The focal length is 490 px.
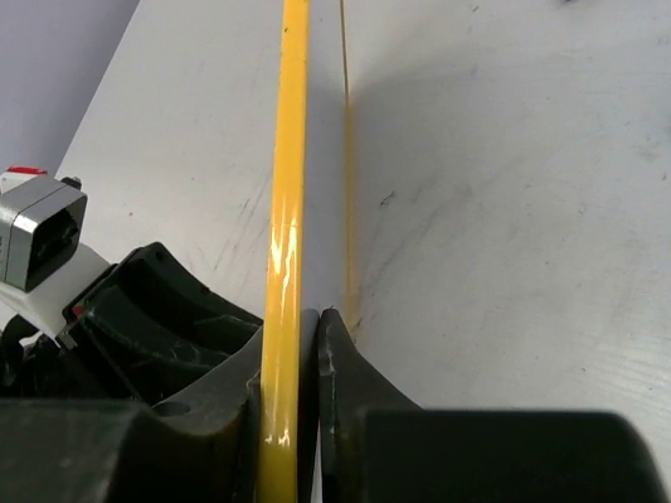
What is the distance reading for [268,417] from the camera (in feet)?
0.289

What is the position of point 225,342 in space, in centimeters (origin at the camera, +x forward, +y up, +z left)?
(26.7, -5.0, 6.0)

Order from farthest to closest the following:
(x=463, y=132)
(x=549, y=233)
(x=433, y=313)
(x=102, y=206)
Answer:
1. (x=102, y=206)
2. (x=463, y=132)
3. (x=433, y=313)
4. (x=549, y=233)

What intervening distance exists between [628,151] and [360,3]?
0.310 metres

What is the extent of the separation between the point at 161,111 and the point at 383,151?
36.0 centimetres

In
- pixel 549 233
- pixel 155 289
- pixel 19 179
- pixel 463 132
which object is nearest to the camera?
pixel 19 179

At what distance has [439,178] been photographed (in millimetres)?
376

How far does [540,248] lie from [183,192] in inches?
15.19

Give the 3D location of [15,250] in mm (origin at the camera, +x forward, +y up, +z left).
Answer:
(213, 1, 142)

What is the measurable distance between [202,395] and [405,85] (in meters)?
0.394

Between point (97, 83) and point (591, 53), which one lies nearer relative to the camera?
point (591, 53)

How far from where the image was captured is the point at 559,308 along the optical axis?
0.297m

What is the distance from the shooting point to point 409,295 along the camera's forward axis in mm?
354

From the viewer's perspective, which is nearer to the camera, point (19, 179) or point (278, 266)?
point (278, 266)

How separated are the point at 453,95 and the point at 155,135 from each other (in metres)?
0.397

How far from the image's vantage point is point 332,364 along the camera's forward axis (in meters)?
0.098

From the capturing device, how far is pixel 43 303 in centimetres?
23.2

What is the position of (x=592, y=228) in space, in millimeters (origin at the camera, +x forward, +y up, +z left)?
(304, 14, -157)

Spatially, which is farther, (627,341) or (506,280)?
(506,280)

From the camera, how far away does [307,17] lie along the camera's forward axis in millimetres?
125

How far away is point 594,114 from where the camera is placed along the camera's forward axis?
0.330 meters

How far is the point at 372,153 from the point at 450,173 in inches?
3.03

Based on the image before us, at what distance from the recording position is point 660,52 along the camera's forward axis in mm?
321
